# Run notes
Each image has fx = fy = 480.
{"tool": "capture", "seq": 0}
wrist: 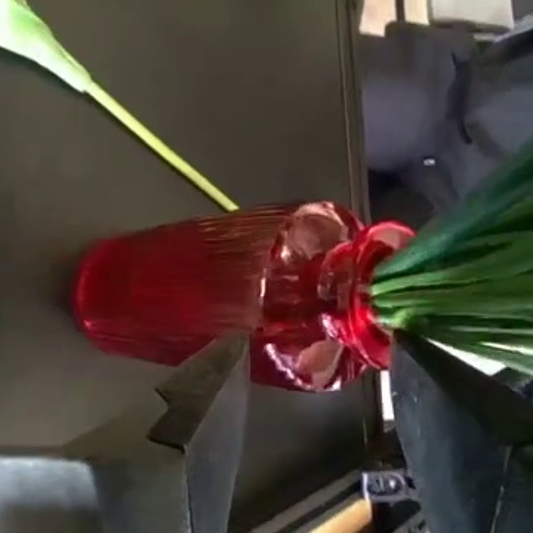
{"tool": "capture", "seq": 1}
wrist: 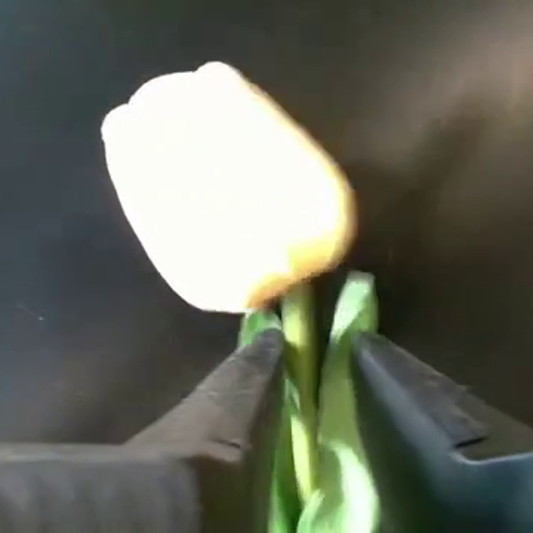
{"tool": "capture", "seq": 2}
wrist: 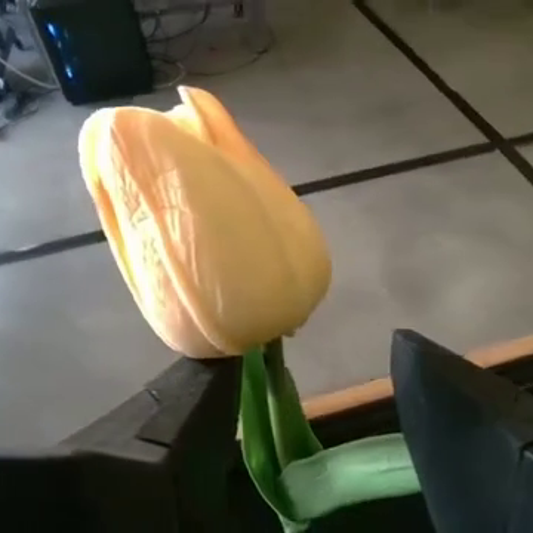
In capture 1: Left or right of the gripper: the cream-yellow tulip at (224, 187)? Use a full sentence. Relative to the end effector, the cream-yellow tulip at (224, 187) falls on the left.
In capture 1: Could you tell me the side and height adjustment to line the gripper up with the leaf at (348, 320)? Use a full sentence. The lateral and vertical move bringing the gripper in line with the leaf at (348, 320) is 5mm right and 10mm up.
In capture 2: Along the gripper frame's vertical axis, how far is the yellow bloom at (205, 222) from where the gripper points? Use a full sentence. In the gripper's frame, the yellow bloom at (205, 222) sits relative to its pointing line, up or down, at 32mm up.
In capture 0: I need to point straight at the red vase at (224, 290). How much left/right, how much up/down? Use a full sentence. To center the red vase at (224, 290) on the tool axis, the gripper moves 25mm left and 6mm up.
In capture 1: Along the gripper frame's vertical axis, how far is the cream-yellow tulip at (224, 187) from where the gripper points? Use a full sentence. In the wrist view, the vertical jog that puts the tool tip in line with the cream-yellow tulip at (224, 187) is 40mm up.
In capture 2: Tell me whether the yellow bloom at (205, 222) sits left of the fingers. Yes
